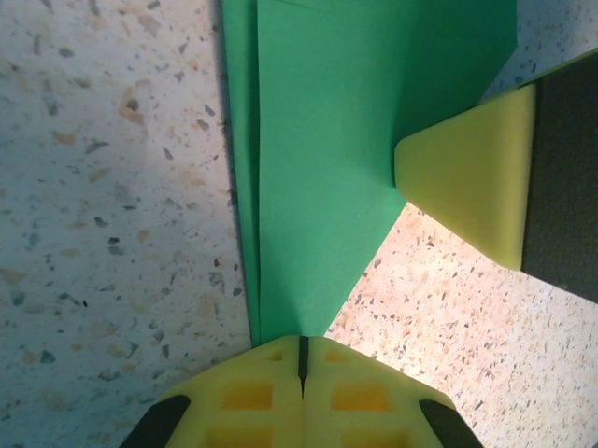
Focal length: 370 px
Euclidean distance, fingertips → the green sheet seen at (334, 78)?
Distance is 6.9 cm.
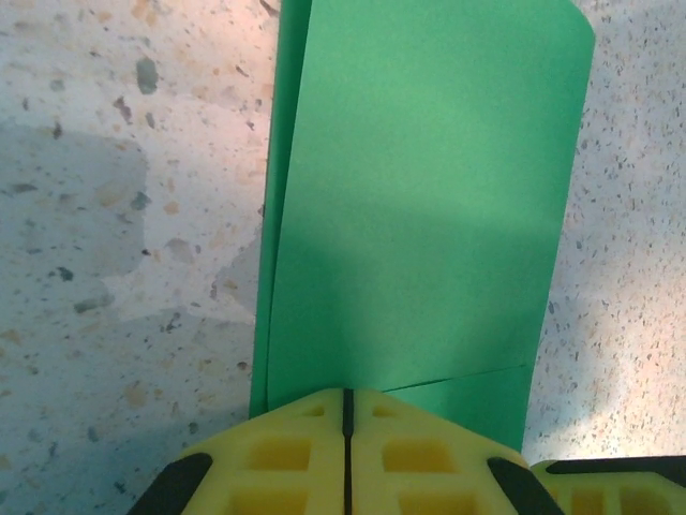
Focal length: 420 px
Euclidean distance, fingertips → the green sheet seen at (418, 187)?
Distance is 5.4 cm.
